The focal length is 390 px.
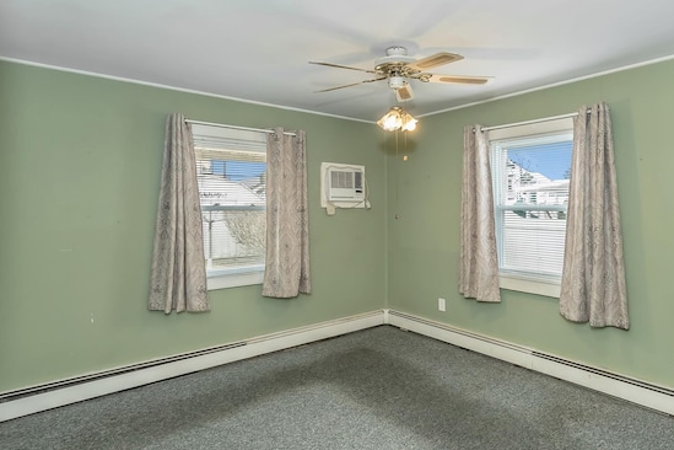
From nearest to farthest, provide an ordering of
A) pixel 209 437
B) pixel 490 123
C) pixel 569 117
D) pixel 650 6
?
1. pixel 650 6
2. pixel 209 437
3. pixel 569 117
4. pixel 490 123

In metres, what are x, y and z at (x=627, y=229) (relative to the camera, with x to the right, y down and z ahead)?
(2.17, 0.03, 2.81)

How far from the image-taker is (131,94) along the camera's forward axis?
322cm

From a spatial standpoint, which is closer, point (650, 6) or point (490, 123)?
point (650, 6)

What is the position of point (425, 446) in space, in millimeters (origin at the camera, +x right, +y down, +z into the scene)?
(530, 1317, 2324)

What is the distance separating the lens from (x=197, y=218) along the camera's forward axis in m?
3.37

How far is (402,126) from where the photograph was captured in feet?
8.89

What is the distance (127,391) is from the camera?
319cm

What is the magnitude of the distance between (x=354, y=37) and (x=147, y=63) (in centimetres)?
154

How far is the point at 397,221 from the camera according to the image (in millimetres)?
4682

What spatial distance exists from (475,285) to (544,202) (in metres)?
0.99

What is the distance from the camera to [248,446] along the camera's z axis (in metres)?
2.39

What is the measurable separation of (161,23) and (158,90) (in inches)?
48.4

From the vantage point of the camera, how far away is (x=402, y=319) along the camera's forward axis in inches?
182

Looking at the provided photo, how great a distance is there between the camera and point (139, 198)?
3286 millimetres

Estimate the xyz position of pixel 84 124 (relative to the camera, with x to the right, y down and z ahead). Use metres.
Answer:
(-1.91, -0.76, 3.04)

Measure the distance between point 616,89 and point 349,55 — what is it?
204 cm

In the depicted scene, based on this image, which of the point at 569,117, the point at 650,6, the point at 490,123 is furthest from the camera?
the point at 490,123

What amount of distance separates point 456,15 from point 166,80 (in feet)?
7.67

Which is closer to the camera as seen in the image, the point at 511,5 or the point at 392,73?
the point at 511,5

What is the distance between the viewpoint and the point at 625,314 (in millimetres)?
2761

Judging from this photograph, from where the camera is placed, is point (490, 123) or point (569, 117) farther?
point (490, 123)

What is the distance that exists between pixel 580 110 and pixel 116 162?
3.67 m
